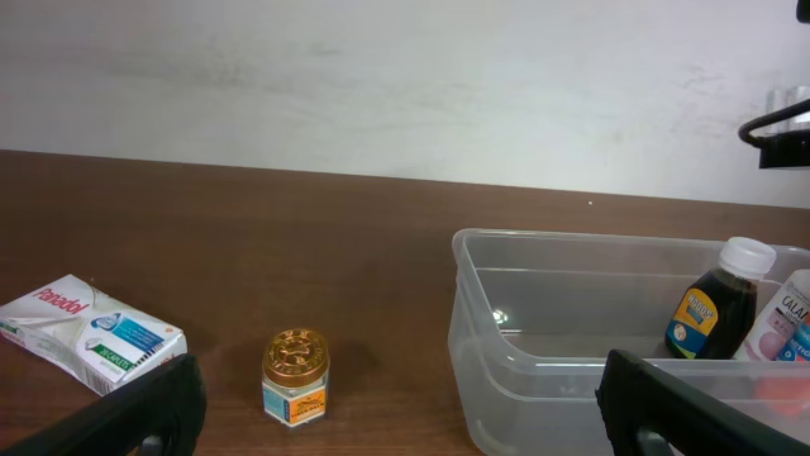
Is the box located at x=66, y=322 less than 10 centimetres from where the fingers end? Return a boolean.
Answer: False
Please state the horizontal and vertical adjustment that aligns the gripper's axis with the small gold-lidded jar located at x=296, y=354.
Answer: Left by 6.6 centimetres, then down by 10.3 centimetres
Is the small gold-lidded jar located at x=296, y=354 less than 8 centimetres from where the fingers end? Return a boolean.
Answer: False
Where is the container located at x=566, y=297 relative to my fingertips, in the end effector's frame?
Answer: Right by 13.5 centimetres, then down by 13.3 centimetres, then forward by 21.7 centimetres
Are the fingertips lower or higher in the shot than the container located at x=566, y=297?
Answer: Lower
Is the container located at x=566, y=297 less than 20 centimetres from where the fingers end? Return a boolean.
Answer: False
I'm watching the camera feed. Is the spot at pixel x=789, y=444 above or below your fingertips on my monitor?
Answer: Below
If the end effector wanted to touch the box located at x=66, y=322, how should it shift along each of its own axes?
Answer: Left by 22.3 centimetres, then down by 10.0 centimetres, then forward by 14.1 centimetres
